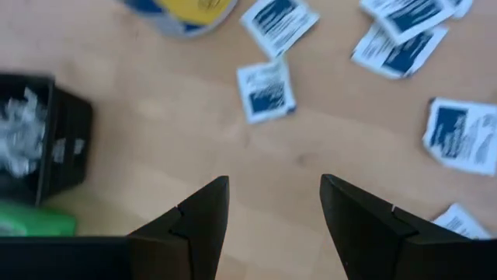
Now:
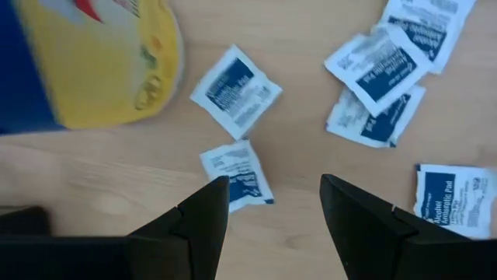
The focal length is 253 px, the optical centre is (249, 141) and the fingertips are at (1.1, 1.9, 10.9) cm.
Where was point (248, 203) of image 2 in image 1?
[270, 116]
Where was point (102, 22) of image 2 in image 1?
out of view
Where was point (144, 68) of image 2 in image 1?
out of view
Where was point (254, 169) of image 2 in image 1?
[282, 83]
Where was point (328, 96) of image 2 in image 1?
[358, 30]
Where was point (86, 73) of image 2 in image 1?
out of view
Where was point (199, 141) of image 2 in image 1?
[238, 60]
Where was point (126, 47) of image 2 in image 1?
out of view
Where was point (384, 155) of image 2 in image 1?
[401, 86]
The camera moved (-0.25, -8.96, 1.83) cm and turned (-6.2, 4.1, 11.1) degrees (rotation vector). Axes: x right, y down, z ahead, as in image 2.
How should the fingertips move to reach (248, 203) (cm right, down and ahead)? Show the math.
In image 1: (270, 116)
Lens distortion: small
Corrected for the turn = (270, 116) rotated by (6.2, -4.1, -11.1) degrees = (244, 86)
Disparity in y = 86 − 203 = -117 px
Pixels from centre = 86 − 141 = -55 px
Depth = (focal length × move down − pixels from centre × move ahead) / disparity = (253 × (-8.96) − (-55) × 1.83) / (-117) = (-2266.88 − (-100.65)) / (-117) = -2166.23 / (-117) = 18.5 cm
Right of the camera = (x − centre x) × depth / focal length = (248 − 249) × 18.5 / 253 = -0.1 cm
Down from the camera = (y − centre y) × depth / focal length = (203 − 141) × 18.5 / 253 = 4.5 cm
Offset = (right, down, depth) − fingertips = (-0.1, 4.5, 18.5) − (1.1, 1.9, 10.9) = (-1.2, 2.6, 7.6) cm
Between the fingers? no
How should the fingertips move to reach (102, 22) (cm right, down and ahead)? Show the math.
In image 1: out of view, so can't triangulate
Depth by eye ≈ 10.2 cm
Right of the camera = (x − centre x) × depth / focal length = (102 − 249) × 10.2 / 253 = -5.9 cm
Down from the camera = (y − centre y) × depth / focal length = (22 − 141) × 10.2 / 253 = -4.8 cm
Offset = (right, down, depth) − fingertips = (-5.9, -4.8, 10.2) − (1.1, 1.9, 10.9) = (-7.0, -6.7, -0.7) cm
Between the fingers? no
